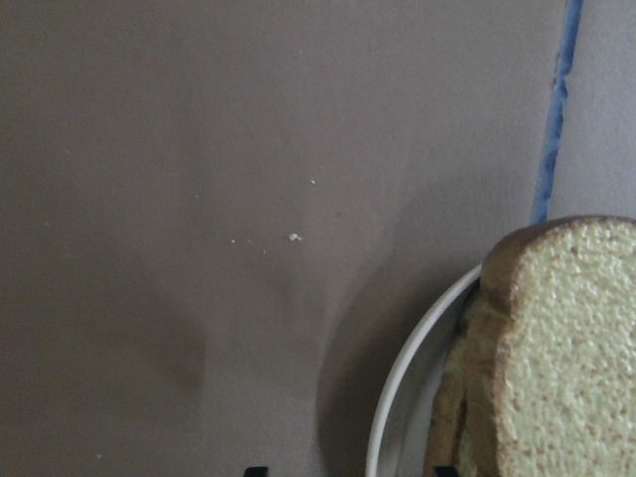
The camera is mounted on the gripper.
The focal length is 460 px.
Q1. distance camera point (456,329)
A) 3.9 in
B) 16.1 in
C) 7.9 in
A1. C

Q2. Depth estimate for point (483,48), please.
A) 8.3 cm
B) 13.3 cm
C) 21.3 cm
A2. C

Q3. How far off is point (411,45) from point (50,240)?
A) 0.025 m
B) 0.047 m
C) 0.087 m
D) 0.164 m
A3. D

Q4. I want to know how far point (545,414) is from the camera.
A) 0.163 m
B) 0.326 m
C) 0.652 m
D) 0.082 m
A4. A

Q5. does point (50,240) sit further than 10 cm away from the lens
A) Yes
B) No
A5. A

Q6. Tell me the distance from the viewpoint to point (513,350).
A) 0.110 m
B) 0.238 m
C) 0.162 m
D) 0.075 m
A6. C

